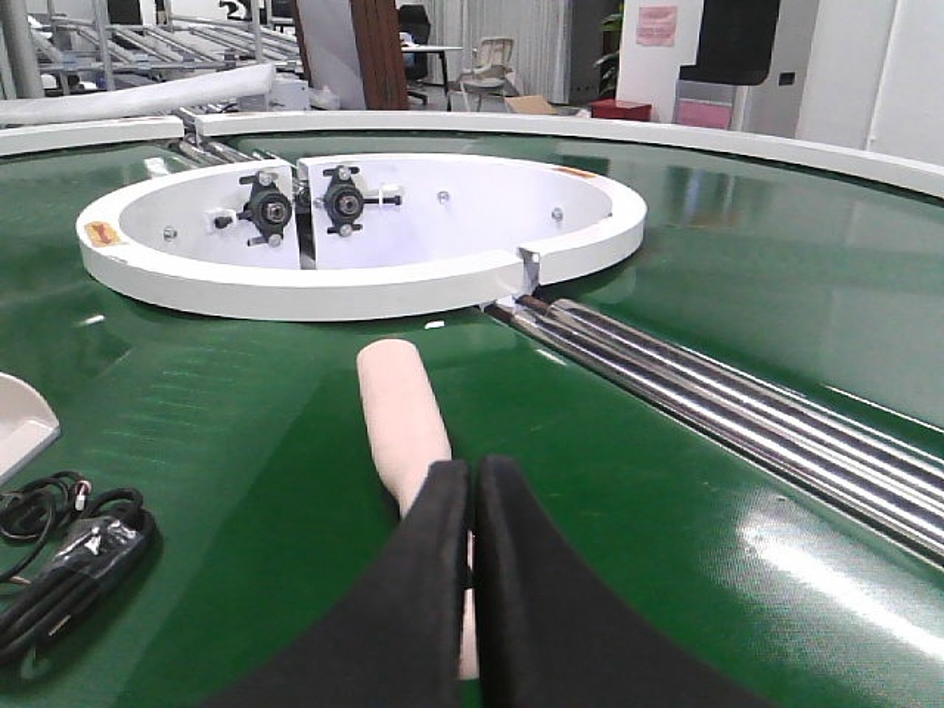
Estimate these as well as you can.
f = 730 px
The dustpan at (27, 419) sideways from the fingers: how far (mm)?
274 millimetres to the left

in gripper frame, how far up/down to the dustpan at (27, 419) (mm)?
145 millimetres down

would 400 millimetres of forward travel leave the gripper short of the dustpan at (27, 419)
No

